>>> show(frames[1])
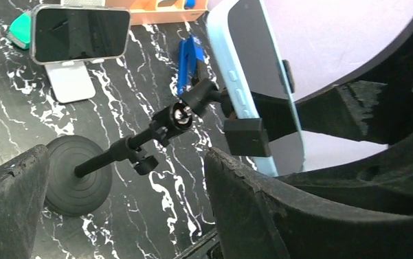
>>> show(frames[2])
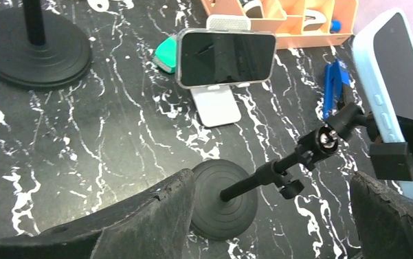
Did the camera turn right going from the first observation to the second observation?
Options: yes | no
no
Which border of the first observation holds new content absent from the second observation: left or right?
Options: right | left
right
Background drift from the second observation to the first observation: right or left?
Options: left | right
left
